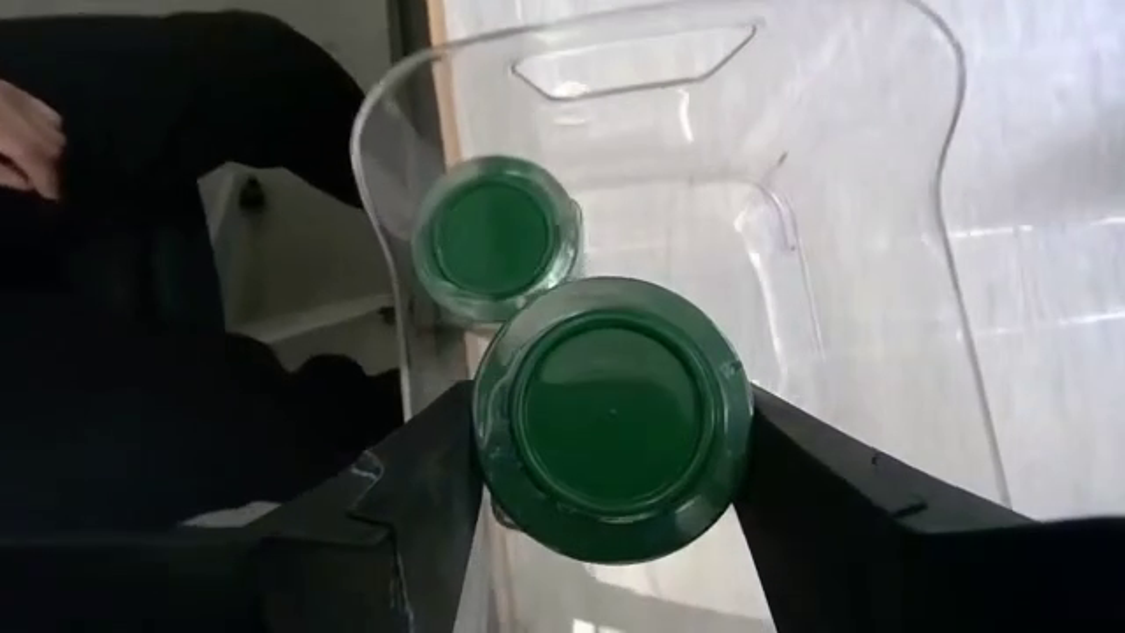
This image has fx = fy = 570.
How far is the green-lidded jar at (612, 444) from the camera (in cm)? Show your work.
Physical size ≈ 4.2 cm
Opposite edges: (612, 278), (612, 561)
Size in pixels = 561 - 278 = 283 px
Distance = focal length · physical size / size in pixels = 570 · 4.2 / 283 = 8.5 cm
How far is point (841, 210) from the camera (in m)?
0.26
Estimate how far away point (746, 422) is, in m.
0.09
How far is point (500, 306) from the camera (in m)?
0.14
